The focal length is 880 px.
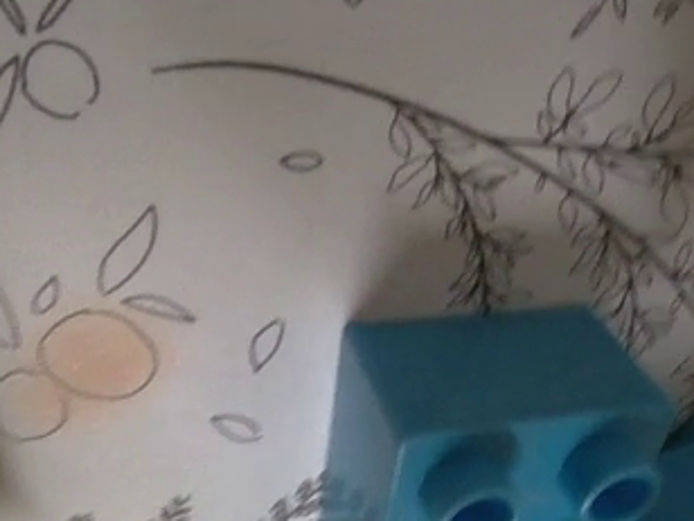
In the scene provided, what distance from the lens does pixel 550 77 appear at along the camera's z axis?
0.294 ft

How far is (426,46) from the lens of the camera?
0.084 meters

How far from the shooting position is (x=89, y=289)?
87 millimetres

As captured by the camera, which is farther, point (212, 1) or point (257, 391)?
point (257, 391)

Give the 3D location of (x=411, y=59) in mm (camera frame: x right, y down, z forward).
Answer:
(6, -19, 84)

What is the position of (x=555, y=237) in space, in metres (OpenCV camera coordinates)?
(0.023, -0.002, 0.101)

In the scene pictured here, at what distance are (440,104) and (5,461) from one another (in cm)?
6.1

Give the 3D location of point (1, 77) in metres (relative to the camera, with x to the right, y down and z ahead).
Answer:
(-0.029, -0.015, 0.074)

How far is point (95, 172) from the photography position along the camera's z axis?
8.0cm

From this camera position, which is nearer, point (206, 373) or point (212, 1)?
point (212, 1)

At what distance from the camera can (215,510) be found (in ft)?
0.357

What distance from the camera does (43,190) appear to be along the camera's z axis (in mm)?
80

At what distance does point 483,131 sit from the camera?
0.091m

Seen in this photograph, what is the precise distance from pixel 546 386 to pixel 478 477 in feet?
0.045

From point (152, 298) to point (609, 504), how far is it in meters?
0.054

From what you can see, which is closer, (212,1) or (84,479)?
(212,1)

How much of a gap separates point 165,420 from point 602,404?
0.048 metres

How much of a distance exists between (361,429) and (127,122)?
0.134 ft

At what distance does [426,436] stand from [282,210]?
2.7 centimetres

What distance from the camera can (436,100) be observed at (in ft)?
0.286

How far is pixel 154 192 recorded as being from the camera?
0.083 m
